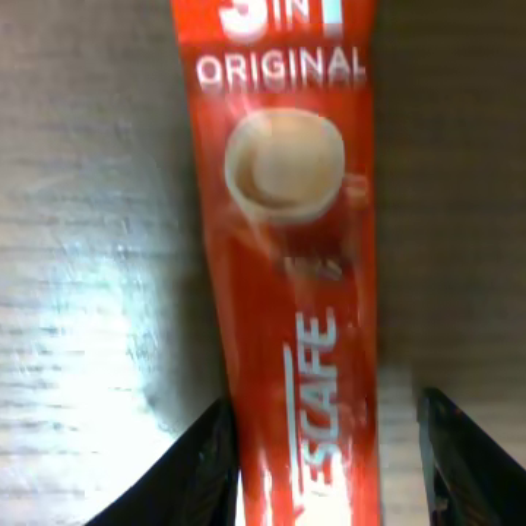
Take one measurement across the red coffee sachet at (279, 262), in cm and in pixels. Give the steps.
True span ≈ 2.7 cm
Edge pixels: (209, 263), (374, 262)
Span in the image = √((374 − 209)² + (263 − 262)²) = 165 px
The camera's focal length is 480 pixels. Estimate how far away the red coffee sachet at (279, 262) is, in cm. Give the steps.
Depth = focal length × true span ÷ span in the image = 480 × 2.7 ÷ 165 = 7.9 cm
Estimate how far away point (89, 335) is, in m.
0.09
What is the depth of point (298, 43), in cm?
6.7
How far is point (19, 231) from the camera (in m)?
0.08
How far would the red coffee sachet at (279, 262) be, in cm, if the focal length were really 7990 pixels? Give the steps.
Depth = focal length × true span ÷ span in the image = 7990 × 2.7 ÷ 165 = 130.7 cm
